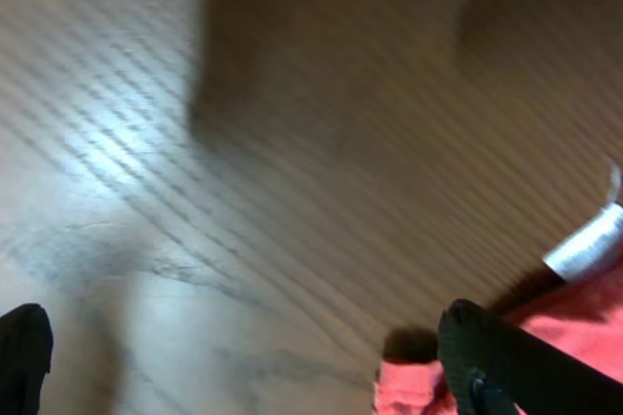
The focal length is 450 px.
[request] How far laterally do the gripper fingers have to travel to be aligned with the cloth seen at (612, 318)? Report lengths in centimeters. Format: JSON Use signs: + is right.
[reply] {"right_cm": 12.7}
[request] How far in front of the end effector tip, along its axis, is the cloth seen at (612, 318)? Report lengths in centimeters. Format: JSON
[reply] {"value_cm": 4.4}
